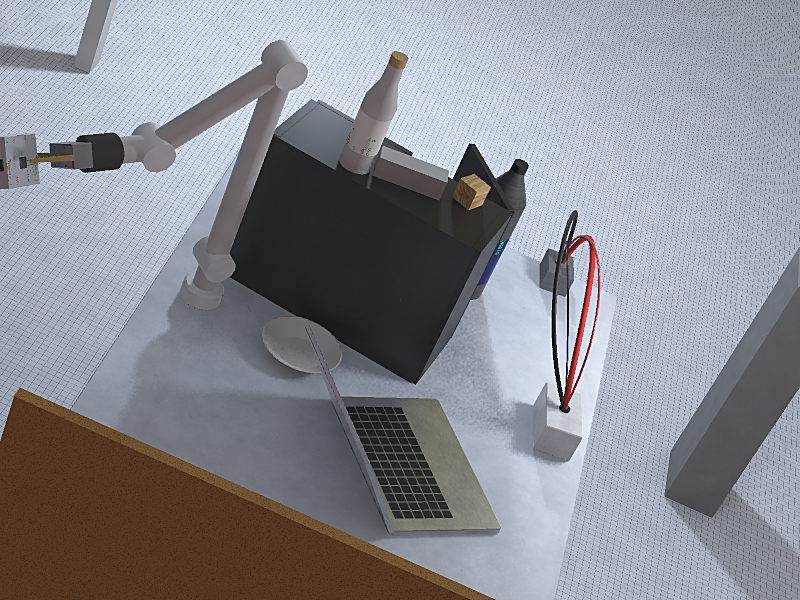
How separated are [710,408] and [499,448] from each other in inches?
51.53

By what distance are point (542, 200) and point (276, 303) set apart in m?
2.21

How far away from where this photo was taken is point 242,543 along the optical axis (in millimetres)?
2284

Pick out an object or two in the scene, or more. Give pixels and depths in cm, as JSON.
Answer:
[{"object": "block", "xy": [411, 173], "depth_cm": 297.9}, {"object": "box", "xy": [18, 161], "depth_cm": 264.9}]

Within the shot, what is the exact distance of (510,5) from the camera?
623.9cm

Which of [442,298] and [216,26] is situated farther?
[216,26]

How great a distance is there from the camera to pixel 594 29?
6.34 m

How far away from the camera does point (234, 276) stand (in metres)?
3.15

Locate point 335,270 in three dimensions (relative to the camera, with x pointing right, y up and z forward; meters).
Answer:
(-0.117, 0.053, 3.055)

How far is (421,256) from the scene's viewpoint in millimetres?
2972

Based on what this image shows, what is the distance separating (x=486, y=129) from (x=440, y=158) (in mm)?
313

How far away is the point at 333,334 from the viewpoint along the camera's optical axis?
3.12 m

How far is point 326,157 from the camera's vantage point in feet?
9.78

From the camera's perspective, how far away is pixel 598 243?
5145mm

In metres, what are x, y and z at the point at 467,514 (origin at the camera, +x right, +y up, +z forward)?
(0.115, -0.364, 2.862)

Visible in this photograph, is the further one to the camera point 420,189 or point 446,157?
point 446,157

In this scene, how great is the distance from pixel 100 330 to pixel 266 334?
1083 mm

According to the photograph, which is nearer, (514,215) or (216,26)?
(514,215)
